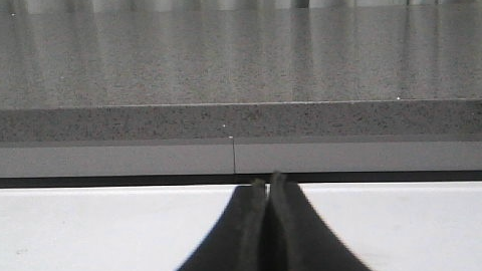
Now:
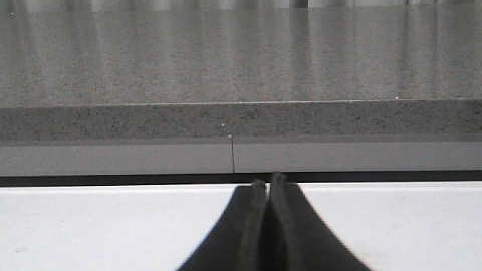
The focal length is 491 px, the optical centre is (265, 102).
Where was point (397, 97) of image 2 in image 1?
[398, 98]
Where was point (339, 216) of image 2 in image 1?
[341, 217]
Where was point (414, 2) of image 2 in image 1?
[415, 2]
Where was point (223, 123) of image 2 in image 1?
[224, 124]
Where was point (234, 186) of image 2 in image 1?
[234, 186]
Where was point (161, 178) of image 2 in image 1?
[162, 179]
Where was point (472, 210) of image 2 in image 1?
[474, 210]
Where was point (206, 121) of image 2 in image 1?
[207, 122]
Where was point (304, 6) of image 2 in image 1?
[305, 7]
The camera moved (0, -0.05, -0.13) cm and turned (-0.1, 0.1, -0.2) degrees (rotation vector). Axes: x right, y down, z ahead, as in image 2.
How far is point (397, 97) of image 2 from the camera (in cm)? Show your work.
Match in image 1: (398, 98)
Lens distortion: small
Without the rotation = (398, 98) rotated by (0.1, -0.1, 0.2) degrees = (397, 98)
Shift in y = 98 − 97 = 1 px, too small to triangulate
Estimated depth ≈ 51.5 cm
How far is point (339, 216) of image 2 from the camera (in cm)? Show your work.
Match in image 1: (341, 217)
Lens distortion: small
Without the rotation = (341, 217) rotated by (0.1, -0.1, 0.2) degrees = (340, 216)
Shift in x = 340 − 339 = 1 px, too small to triangulate
Estimated depth ≈ 48.6 cm
